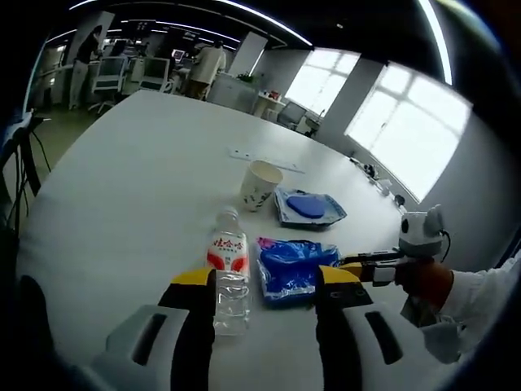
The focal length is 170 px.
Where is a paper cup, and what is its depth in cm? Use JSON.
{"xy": [252, 186], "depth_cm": 29.4}
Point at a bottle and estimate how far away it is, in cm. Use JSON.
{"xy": [226, 256], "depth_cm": 17.1}
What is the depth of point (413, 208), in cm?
163.7
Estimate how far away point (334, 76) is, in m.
2.849
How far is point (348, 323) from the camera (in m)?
0.047
